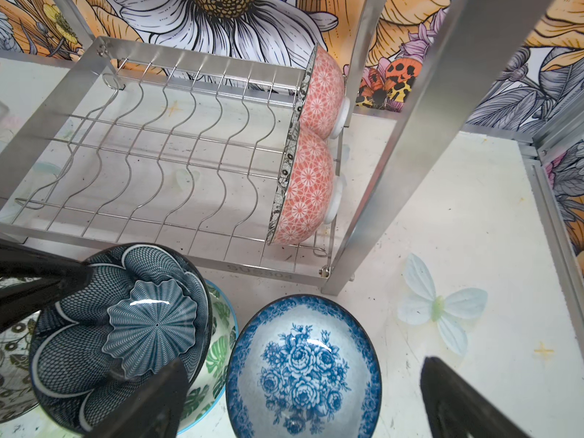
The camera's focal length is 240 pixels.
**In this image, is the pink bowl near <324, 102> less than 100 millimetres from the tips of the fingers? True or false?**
False.

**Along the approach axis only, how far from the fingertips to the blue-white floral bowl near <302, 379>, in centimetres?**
Approximately 8.5 centimetres.

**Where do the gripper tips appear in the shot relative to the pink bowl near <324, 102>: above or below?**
Below.

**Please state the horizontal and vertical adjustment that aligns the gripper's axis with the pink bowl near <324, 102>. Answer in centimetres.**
Right: 2.5 centimetres, up: 8.5 centimetres.

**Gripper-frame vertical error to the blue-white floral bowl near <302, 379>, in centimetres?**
Down: 13.0 centimetres.

